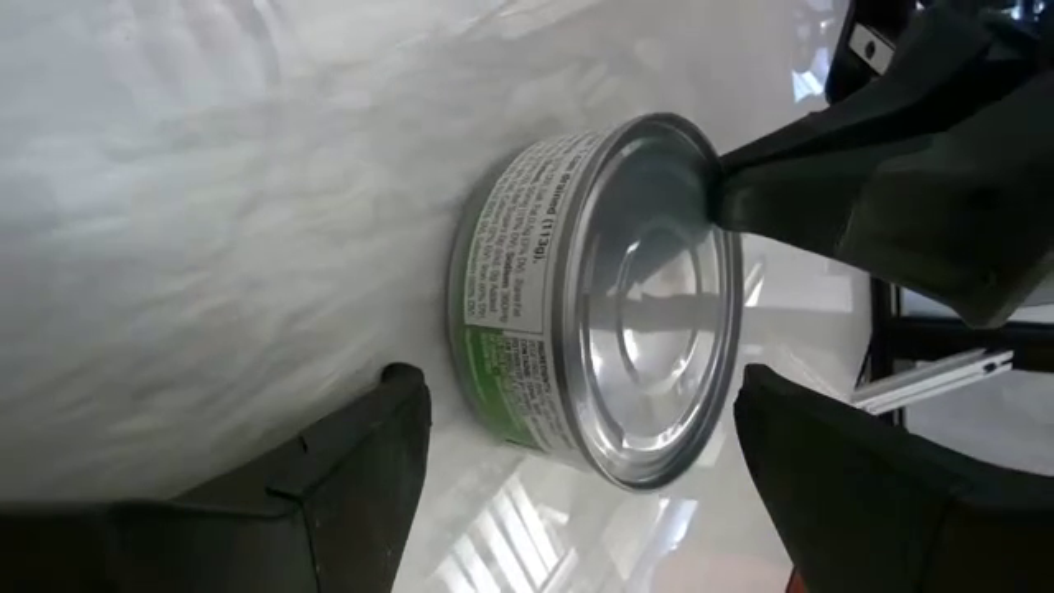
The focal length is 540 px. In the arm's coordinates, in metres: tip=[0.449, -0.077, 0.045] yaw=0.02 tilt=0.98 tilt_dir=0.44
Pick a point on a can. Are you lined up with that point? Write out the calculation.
Can: pixel (600, 322)
Spot straight below the gripper: (580, 395)
Error right in the image: about -0.001 m
Error up in the image: about 0.015 m
Image right, in the arm's axes = (cos(yaw), sin(yaw)) = (cos(0.02), sin(0.02)) = (1.000, 0.020)
Image up, in the arm's axes = (-sin(yaw), cos(yaw)) = (-0.020, 1.000)
Move = error right * image right + error up * image up = -0.001 * (1.000, 0.020) + 0.015 * (-0.020, 1.000) = (-0.001, 0.015) m
Goal = tip + move = (0.449, -0.077) + (-0.001, 0.015) = (0.448, -0.062) m
Distance to move = sqrt((-0.001)^2 + 0.015^2) = 0.015 m
Lined up (within 0.02 m)? 0.015 < 0.02, so yes
